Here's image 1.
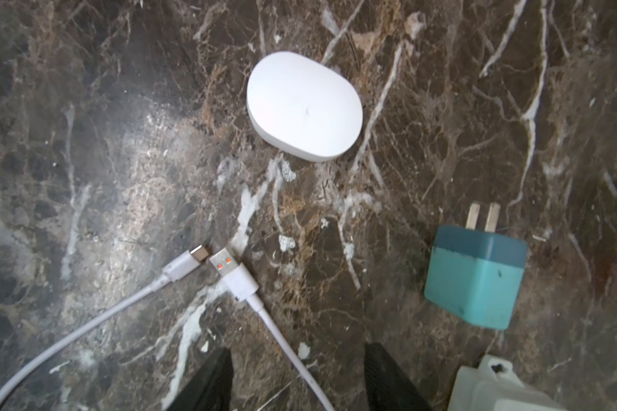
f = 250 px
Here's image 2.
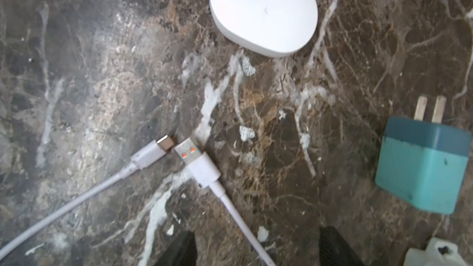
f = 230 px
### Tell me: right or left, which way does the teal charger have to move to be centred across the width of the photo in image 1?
left

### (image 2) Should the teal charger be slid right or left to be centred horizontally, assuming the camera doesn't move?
left

